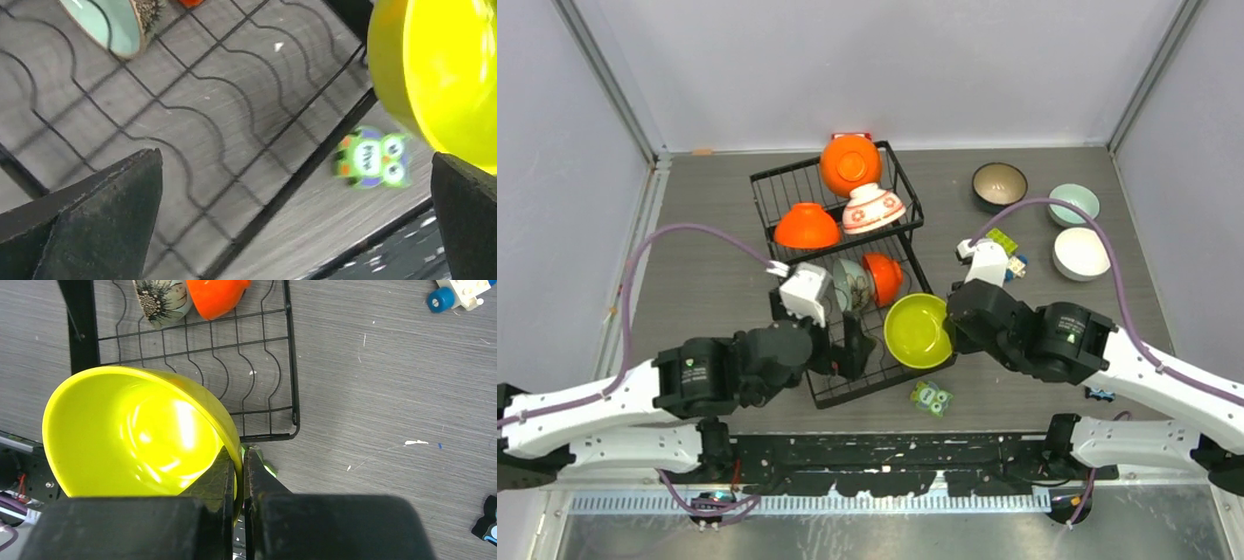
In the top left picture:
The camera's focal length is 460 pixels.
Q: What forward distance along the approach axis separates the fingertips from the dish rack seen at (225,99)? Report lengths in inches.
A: 7.1 in
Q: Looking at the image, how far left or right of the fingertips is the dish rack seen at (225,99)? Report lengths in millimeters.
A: 65 mm to the left
